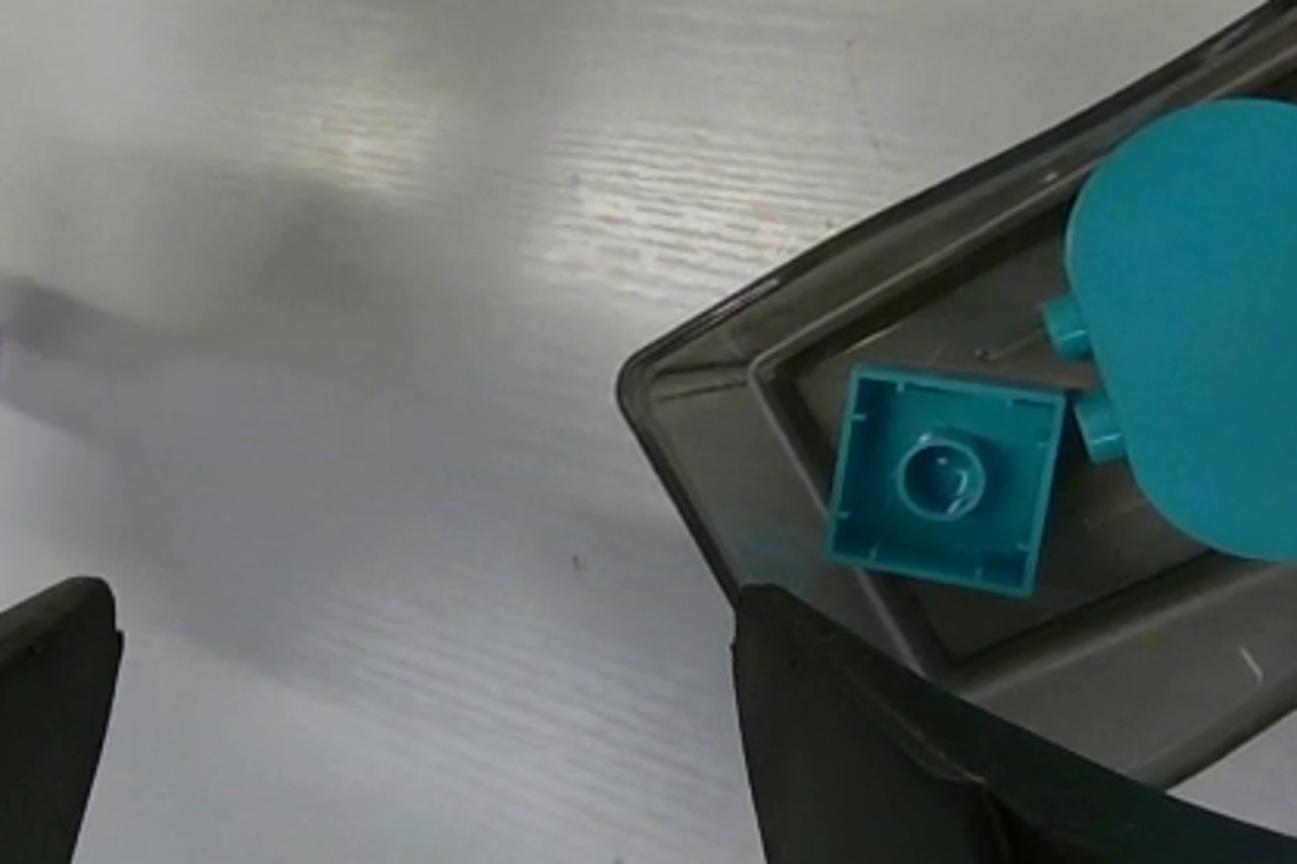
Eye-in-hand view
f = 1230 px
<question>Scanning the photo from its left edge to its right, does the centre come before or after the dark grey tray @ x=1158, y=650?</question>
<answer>before</answer>
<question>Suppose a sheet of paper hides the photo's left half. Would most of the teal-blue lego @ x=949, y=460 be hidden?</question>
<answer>no</answer>
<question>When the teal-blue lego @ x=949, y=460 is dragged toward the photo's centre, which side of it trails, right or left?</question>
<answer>right</answer>
